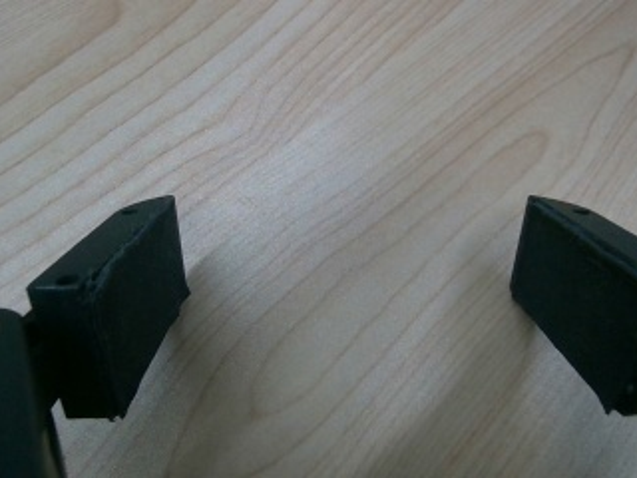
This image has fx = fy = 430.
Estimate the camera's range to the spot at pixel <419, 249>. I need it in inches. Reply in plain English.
Along the camera's viewing axis, the spot at pixel <419, 249> is 4.2 in out.

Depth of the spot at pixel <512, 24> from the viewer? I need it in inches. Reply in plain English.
From where the picture was taken, the spot at pixel <512, 24> is about 5.4 in away.

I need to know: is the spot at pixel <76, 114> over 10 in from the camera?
nope

